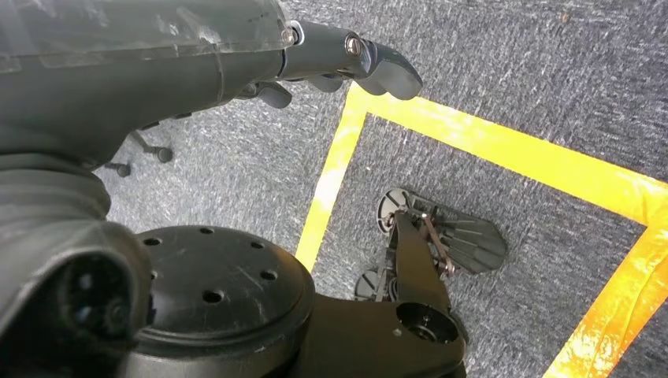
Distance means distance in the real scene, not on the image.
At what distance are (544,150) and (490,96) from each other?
94 millimetres

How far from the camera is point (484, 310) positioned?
46.0cm

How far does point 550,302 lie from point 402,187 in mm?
239

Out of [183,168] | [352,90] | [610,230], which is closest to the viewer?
[610,230]

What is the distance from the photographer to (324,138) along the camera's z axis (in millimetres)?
608

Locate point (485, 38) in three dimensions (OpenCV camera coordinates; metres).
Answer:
(0.194, -0.190, 0.435)

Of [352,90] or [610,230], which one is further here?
[352,90]

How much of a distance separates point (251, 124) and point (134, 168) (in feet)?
1.891

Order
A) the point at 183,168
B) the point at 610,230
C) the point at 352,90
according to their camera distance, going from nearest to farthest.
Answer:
the point at 610,230 → the point at 352,90 → the point at 183,168

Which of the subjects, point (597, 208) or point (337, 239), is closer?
point (597, 208)

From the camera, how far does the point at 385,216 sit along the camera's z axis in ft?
1.732

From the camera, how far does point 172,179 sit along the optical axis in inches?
36.72

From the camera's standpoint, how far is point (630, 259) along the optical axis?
0.366 meters

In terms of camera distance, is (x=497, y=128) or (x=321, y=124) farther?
(x=321, y=124)

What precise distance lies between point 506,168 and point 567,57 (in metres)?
0.140

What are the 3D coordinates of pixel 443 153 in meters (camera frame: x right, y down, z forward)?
(0.153, -0.045, 0.478)

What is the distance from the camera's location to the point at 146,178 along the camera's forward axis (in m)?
1.025

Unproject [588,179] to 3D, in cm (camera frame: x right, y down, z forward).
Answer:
(28.6, -0.8, 38.1)

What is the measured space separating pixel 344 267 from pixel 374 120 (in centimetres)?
26.1

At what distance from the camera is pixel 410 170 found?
0.511m

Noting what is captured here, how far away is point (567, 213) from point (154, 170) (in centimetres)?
100.0

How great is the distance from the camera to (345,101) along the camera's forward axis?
57.3 cm

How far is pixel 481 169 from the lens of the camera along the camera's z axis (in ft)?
1.472
